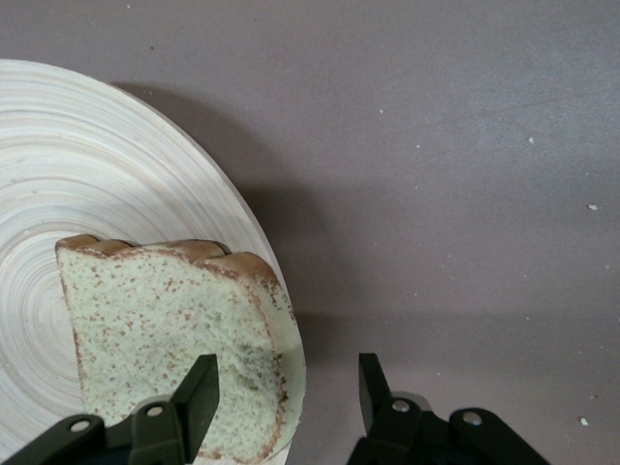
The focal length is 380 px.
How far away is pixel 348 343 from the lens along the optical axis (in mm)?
214

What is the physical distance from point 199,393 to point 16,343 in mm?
187

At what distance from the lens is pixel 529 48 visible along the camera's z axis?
0.174 meters

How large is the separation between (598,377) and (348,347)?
13.1 cm

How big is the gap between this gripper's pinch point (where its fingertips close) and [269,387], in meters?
0.011

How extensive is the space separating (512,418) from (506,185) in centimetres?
12.8

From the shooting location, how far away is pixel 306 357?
22.0 centimetres

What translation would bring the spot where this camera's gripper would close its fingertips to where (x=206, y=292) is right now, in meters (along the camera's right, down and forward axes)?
(-0.037, -0.033, 0.005)

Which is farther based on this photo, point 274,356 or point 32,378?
point 32,378

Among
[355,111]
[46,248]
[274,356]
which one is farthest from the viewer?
[46,248]

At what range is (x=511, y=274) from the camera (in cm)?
19.3

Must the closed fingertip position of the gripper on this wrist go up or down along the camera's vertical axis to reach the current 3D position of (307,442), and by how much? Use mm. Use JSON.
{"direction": "down", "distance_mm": 68}

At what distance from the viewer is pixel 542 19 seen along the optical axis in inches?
6.76

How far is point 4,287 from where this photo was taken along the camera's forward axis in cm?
23.3

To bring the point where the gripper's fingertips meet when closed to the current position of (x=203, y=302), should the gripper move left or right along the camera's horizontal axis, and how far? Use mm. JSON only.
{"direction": "left", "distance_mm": 39}

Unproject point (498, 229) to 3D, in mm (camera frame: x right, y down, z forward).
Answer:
(95, -2, 190)

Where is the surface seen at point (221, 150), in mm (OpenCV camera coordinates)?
(-51, -46, 208)

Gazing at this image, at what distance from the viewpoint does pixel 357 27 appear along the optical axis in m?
0.185

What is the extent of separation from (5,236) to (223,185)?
156 mm

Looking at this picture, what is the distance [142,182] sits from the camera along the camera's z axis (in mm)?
192

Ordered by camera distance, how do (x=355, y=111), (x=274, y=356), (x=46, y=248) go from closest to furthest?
(x=274, y=356), (x=355, y=111), (x=46, y=248)

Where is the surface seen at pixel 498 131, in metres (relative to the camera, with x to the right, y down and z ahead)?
(0.091, -0.050, 0.183)

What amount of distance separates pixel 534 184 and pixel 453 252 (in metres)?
0.051

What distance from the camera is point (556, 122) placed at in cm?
17.8

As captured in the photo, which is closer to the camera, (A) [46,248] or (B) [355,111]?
(B) [355,111]

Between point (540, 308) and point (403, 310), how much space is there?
6.9cm

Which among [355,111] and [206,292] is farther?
[355,111]
